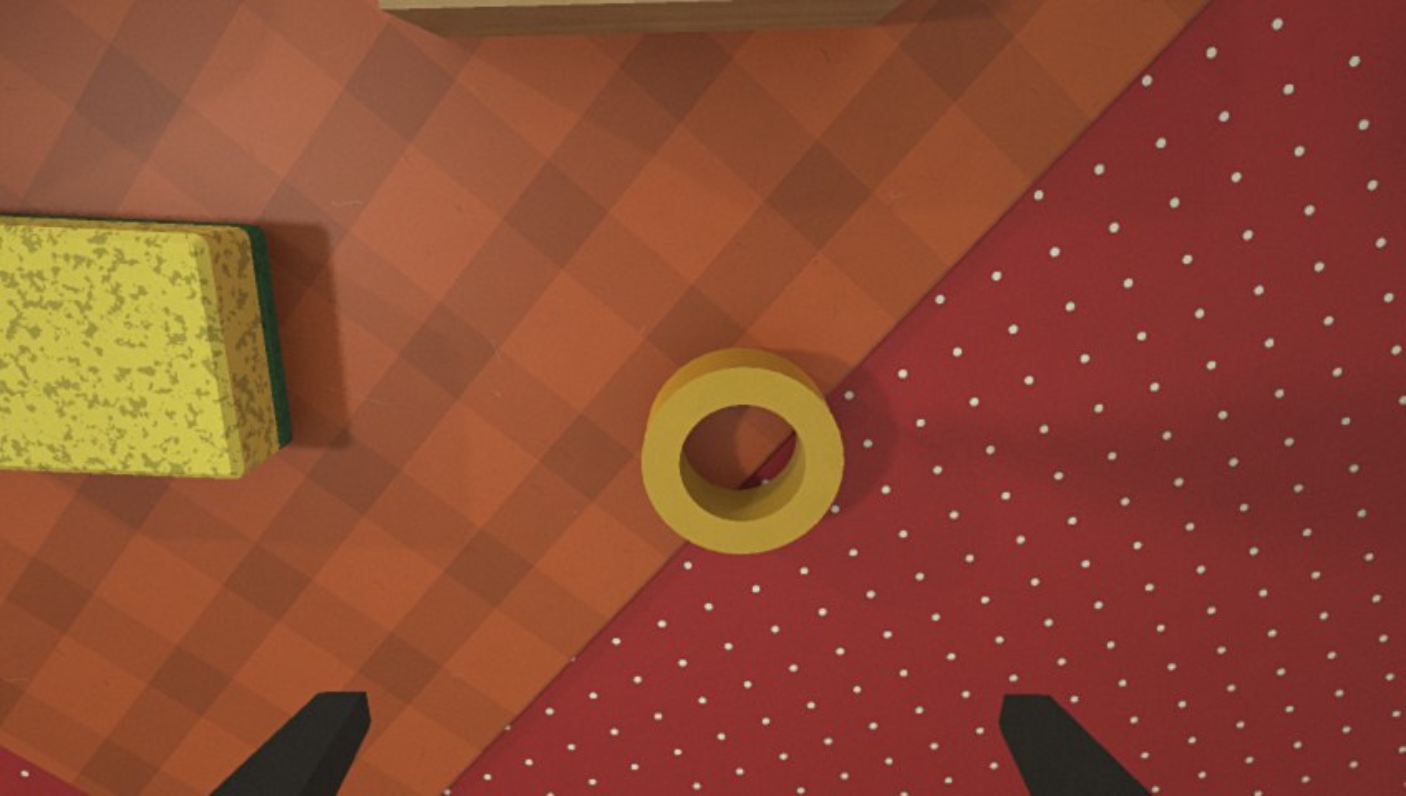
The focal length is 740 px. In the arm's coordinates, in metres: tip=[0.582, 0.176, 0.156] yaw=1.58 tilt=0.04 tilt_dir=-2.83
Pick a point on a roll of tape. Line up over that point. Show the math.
Roll of tape: pixel (758, 506)
Where the gripper would land: (695, 407)
Gap right in the picture ≈ 0.018 m
Gap up in the picture ≈ -0.024 m
Picture right, in the arm's axes = (cos(yaw), sin(yaw)) = (cos(1.58), sin(1.58)) = (-0.009, 1.000)
Picture up, in the arm's axes = (-sin(yaw), cos(yaw)) = (-1.000, -0.009)
Move = gap right · picture right + gap up · picture up = 0.018 · (-0.009, 1.000) + (-0.024) · (-1.000, -0.009) = (0.024, 0.018) m
New position = tip + move = (0.582, 0.176) + (0.024, 0.018) = (0.606, 0.194) m
Distance to move = √(0.024² + 0.018²) = 0.030 m
Lined up to begin with (within 0.02 m)? 0.030 ≥ 0.02, so no
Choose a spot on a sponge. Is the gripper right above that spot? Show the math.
Sponge: pixel (138, 347)
Where the gripper would land: (695, 407)
Gap right in the picture ≈ -0.128 m
Gap up in the picture ≈ 0.021 m
Picture right, in the arm's axes = (cos(yaw), sin(yaw)) = (cos(1.58), sin(1.58)) = (-0.009, 1.000)
Picture up, in the arm's axes = (-sin(yaw), cos(yaw)) = (-1.000, -0.009)
Move = gap right · picture right + gap up · picture up = -0.128 · (-0.009, 1.000) + 0.021 · (-1.000, -0.009) = (-0.020, -0.128) m
New position = tip + move = (0.582, 0.176) + (-0.020, -0.128) = (0.562, 0.048) m
Distance to move = √((-0.020)² + (-0.128)²) = 0.130 m
Lined up (within 0.02 m)? 0.130 ≥ 0.02, so no
